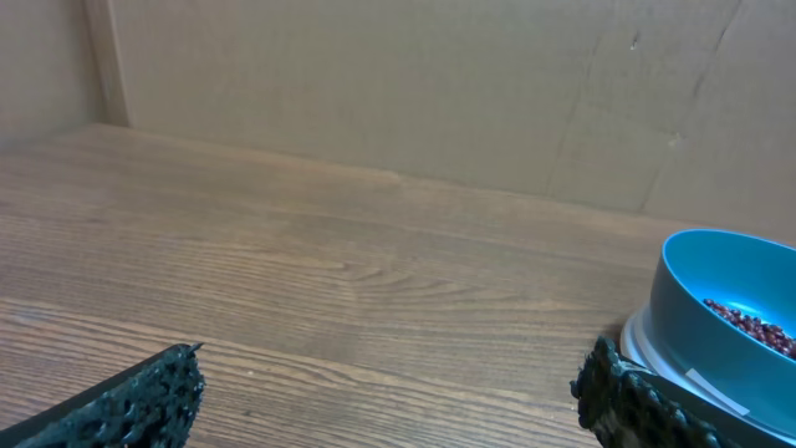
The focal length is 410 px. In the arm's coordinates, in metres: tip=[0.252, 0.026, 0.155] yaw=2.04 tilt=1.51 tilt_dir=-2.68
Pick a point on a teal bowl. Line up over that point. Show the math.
Teal bowl: pixel (730, 268)
Where the gripper would land: below the picture
Gap right in the picture ≈ 0.297 m
Gap up in the picture ≈ 0.213 m
Picture right, in the arm's axes = (cos(yaw), sin(yaw)) = (cos(2.04), sin(2.04)) = (-0.452, 0.892)
Picture up, in the arm's axes = (-sin(yaw), cos(yaw)) = (-0.892, -0.452)
Move = gap right * picture right + gap up * picture up = 0.297 * (-0.452, 0.892) + 0.213 * (-0.892, -0.452) = (-0.324, 0.169) m
Goal = tip + move = (0.252, 0.026) + (-0.324, 0.169) = (-0.072, 0.195) m
Length of the move = sqrt((-0.324)^2 + 0.169^2) = 0.365 m
Lined up before the move (within 0.02 m)? 0.365 >= 0.02, so no
